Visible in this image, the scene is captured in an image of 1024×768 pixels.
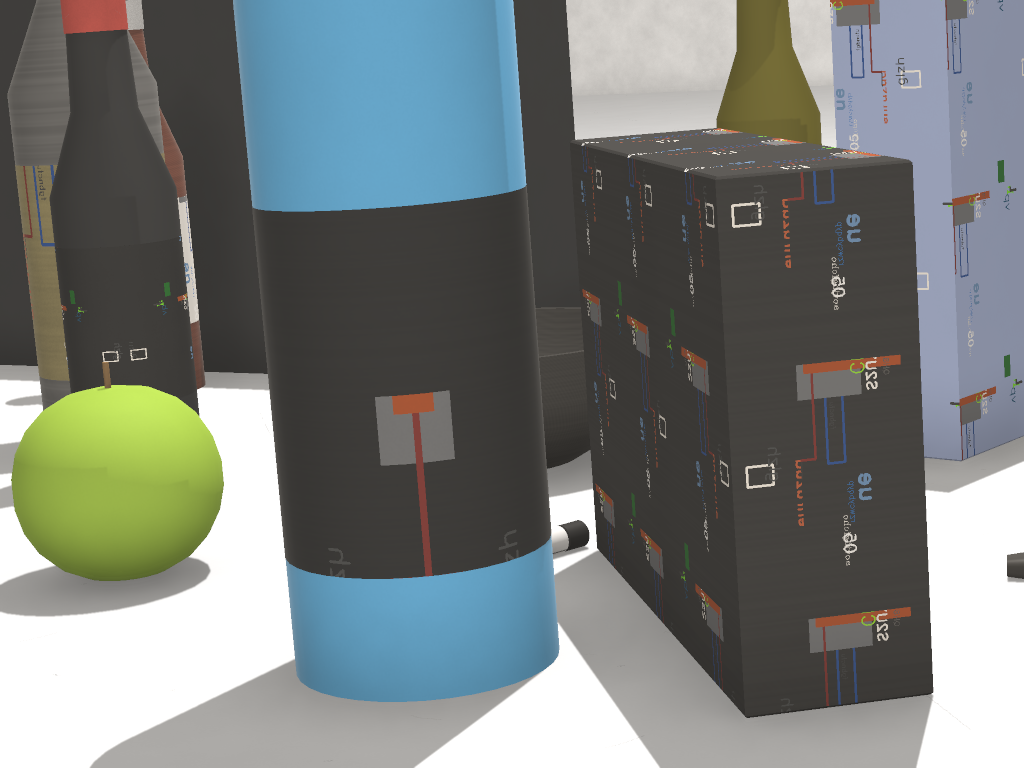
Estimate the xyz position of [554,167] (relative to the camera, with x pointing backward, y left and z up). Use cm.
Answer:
(-139.4, -2.8, 14.3)

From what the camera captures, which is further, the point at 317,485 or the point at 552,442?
the point at 552,442

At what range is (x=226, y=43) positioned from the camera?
1272mm

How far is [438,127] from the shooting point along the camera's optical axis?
0.636 meters

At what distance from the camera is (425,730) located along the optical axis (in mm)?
635

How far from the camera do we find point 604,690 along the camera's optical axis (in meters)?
0.660

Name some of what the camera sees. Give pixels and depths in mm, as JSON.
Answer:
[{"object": "box", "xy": [760, 407], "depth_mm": 610}]

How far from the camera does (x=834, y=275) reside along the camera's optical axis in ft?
1.991

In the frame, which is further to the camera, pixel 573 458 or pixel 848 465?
pixel 573 458

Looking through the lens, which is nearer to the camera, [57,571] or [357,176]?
[357,176]

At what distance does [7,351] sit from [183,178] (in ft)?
0.777

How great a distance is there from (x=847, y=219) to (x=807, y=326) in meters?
0.033

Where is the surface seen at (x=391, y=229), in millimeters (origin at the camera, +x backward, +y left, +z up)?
(-637, 36, 46)

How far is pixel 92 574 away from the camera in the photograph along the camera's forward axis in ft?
2.681

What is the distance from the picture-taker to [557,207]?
4.590 feet

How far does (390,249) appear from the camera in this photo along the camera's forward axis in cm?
63.8

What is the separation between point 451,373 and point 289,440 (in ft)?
0.194

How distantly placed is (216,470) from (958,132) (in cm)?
35.0
